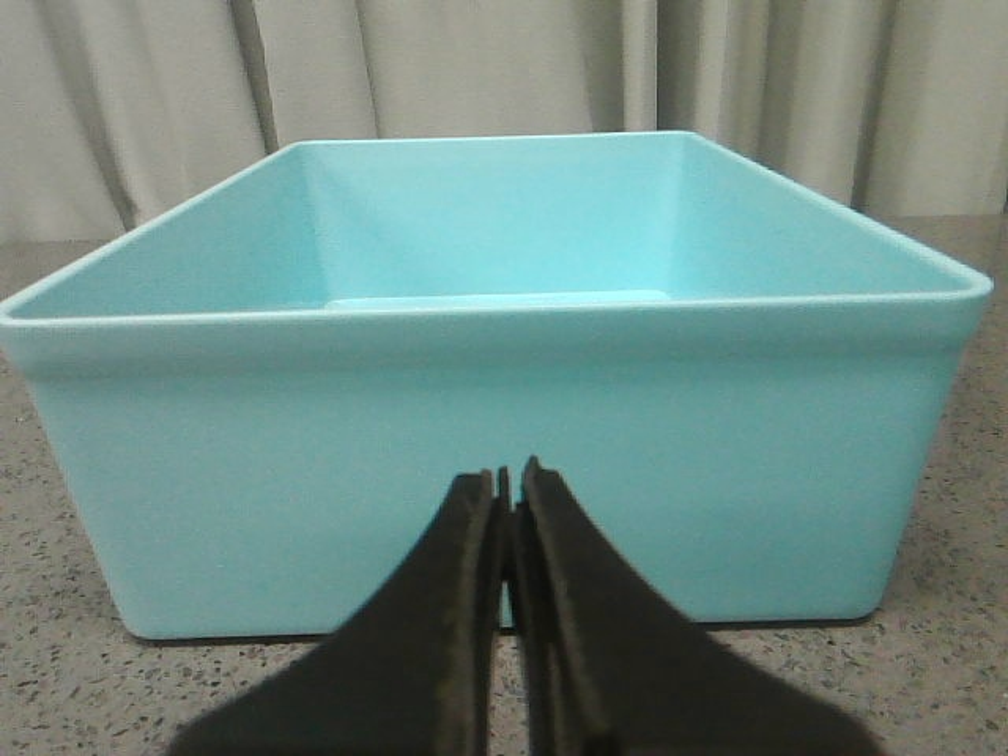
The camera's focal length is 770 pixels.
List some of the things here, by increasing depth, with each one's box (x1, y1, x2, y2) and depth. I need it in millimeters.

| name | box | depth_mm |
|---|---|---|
| light blue plastic bin | [0, 132, 991, 638] | 185 |
| white curtain | [0, 0, 1008, 241] | 647 |

